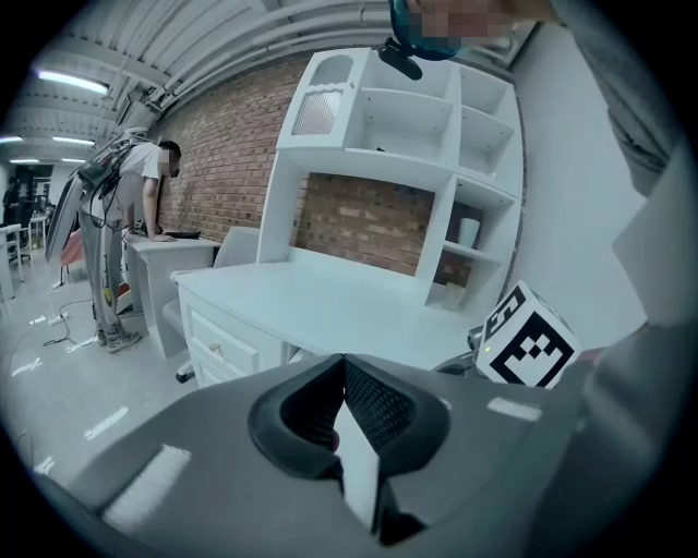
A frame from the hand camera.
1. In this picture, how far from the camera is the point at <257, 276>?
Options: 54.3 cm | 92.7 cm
54.3 cm
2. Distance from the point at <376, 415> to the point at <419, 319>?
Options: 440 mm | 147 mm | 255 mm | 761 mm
440 mm
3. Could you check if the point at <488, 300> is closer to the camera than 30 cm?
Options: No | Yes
No
